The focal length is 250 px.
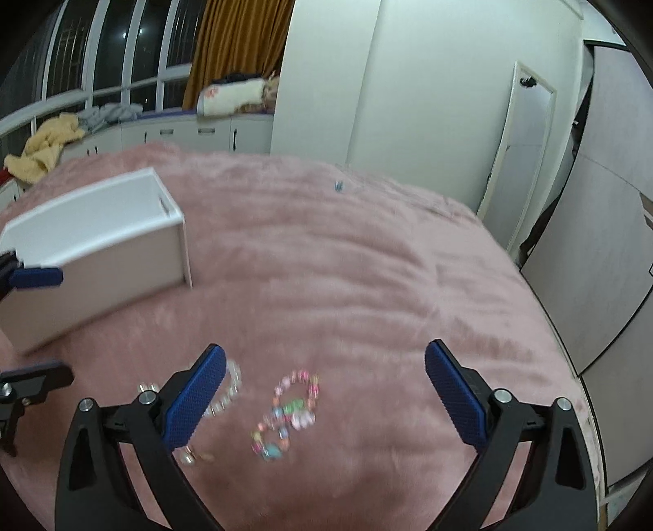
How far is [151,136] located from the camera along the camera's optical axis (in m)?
1.321

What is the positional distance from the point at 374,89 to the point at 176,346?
1238 mm

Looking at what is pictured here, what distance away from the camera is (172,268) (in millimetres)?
260

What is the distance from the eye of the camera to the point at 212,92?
3.777 ft

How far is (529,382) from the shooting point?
0.625 ft

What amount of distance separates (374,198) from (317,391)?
42.7 centimetres

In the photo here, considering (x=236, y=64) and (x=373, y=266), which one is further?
(x=236, y=64)

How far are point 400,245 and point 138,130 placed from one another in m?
2.066

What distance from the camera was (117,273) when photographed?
0.198 metres

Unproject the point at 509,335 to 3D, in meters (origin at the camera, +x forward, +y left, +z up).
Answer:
(0.260, -0.241, -0.083)

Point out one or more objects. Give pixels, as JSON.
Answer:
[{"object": "bead bracelet", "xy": [286, 413]}]

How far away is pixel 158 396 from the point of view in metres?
0.062

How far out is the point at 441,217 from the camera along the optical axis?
0.524 m

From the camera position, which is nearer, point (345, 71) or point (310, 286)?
point (310, 286)

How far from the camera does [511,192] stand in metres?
1.176

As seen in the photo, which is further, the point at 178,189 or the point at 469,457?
the point at 178,189

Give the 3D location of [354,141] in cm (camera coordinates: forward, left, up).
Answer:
(111.2, -13.6, 63.9)

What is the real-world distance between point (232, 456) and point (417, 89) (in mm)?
1380
